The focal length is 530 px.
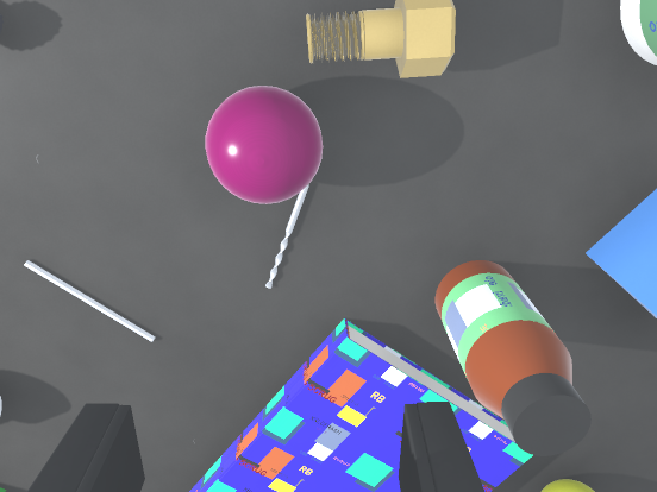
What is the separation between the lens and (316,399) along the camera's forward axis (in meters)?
0.293

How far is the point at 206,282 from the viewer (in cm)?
28.1

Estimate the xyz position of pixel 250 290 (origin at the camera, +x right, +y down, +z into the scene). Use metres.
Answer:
(-0.042, 0.024, 0.285)

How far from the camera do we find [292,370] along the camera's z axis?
307mm

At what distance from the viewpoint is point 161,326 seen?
29.1 cm

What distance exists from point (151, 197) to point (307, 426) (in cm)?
15.0

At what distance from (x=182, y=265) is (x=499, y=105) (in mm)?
176

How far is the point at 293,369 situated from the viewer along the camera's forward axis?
1.008ft

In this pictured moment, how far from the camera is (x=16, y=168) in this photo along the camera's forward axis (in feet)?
0.827

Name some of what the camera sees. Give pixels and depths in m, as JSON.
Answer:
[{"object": "bolt", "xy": [393, 32], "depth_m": 0.211}, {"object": "book", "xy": [337, 445], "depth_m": 0.307}, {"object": "bottle", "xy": [512, 358], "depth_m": 0.215}, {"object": "ball", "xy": [263, 144], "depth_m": 0.204}]

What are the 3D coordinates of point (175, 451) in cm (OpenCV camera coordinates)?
(-9.4, 12.6, 32.8)

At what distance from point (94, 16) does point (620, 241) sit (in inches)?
10.57

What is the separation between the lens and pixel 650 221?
0.857 feet

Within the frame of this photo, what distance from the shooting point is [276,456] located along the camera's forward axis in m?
0.309
